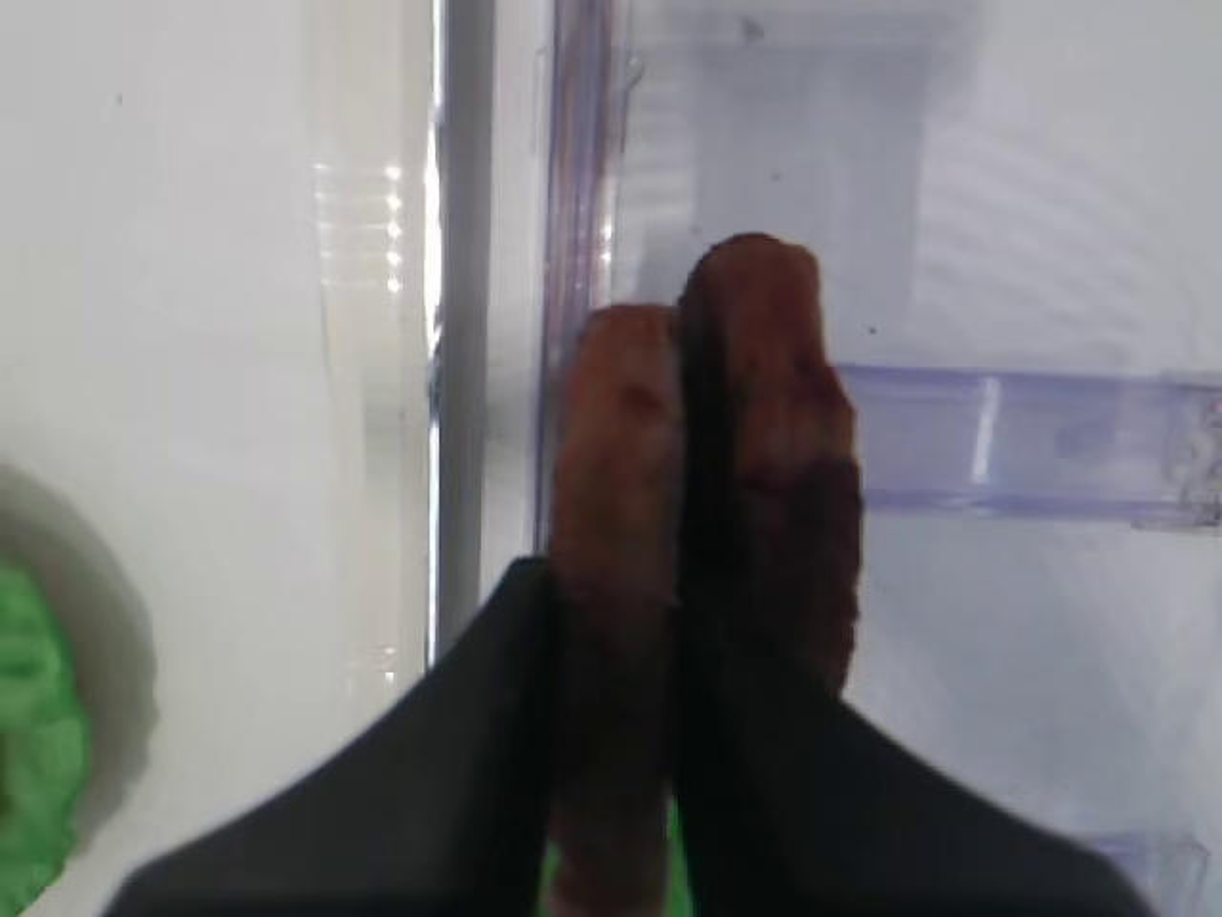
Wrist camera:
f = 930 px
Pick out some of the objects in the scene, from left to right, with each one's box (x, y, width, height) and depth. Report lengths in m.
- green object: [0, 564, 90, 353], 0.188 m
- clear plastic container: [533, 0, 689, 915], 0.202 m

